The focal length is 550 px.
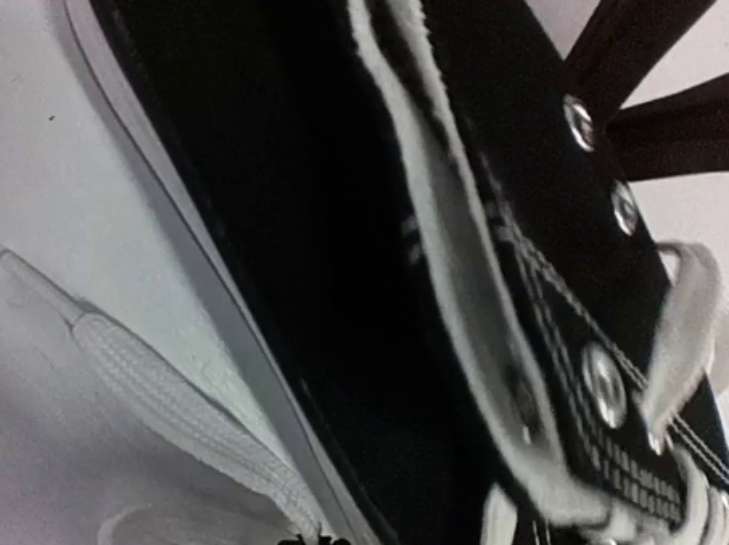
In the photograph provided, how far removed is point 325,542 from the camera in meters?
0.088

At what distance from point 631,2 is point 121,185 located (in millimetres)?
92

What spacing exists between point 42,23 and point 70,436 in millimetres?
75

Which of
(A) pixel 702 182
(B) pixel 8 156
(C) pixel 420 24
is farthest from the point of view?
(A) pixel 702 182

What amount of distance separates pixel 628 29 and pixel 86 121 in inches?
3.70

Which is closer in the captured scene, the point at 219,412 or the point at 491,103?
the point at 491,103

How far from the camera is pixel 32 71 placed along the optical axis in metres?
0.078

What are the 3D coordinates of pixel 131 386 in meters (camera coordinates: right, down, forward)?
(-0.041, 0.020, 0.089)

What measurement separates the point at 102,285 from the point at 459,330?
0.208 feet

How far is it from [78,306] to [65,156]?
26 millimetres

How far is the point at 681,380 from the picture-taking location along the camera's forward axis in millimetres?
69

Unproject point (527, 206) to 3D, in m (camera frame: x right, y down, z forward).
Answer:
(0.019, -0.008, 0.063)

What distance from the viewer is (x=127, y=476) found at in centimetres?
9.0

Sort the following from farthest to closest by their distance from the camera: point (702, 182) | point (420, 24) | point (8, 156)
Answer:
point (702, 182)
point (8, 156)
point (420, 24)

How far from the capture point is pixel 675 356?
0.231 ft

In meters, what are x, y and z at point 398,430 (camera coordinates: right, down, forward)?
(0.005, 0.023, 0.077)

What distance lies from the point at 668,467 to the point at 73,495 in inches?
3.93

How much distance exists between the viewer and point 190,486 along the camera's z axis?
0.308ft

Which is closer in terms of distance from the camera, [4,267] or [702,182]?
[4,267]

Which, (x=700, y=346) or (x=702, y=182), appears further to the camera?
(x=702, y=182)

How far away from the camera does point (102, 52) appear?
0.083 m

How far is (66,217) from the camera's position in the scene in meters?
0.083

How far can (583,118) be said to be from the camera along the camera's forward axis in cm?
7.8
